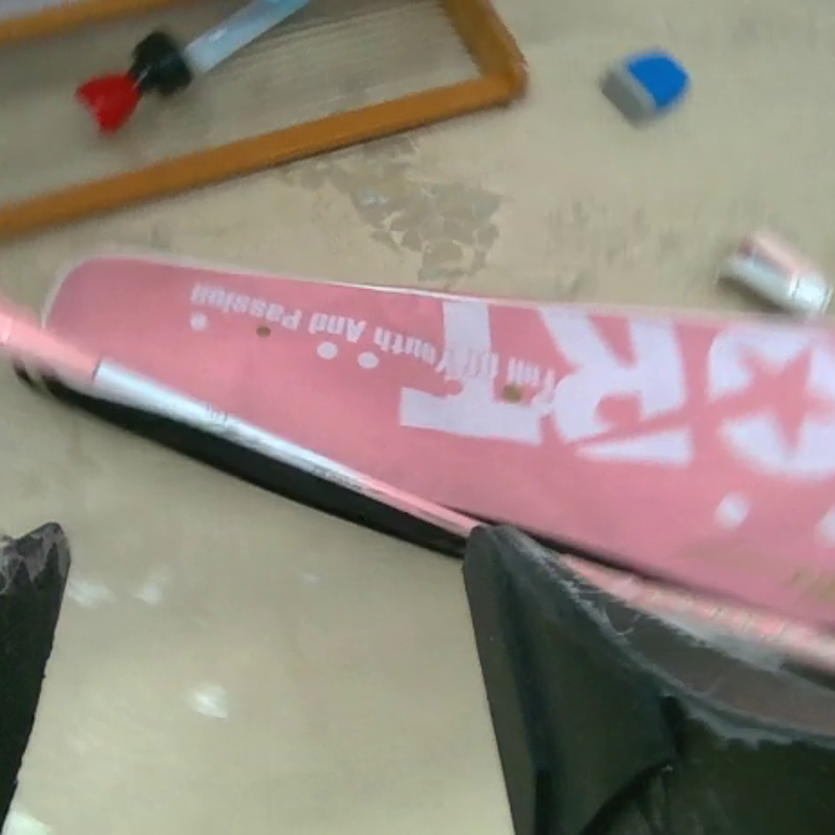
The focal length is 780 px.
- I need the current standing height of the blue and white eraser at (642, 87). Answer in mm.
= 28
